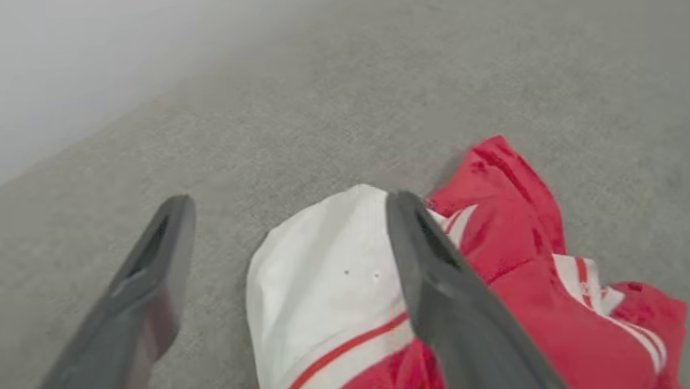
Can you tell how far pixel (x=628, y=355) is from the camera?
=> That's 19.2 centimeters.
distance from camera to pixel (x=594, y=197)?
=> 29.5 centimeters from the camera.
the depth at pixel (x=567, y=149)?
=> I'd estimate 31.4 centimeters.
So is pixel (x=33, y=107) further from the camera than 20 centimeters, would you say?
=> yes
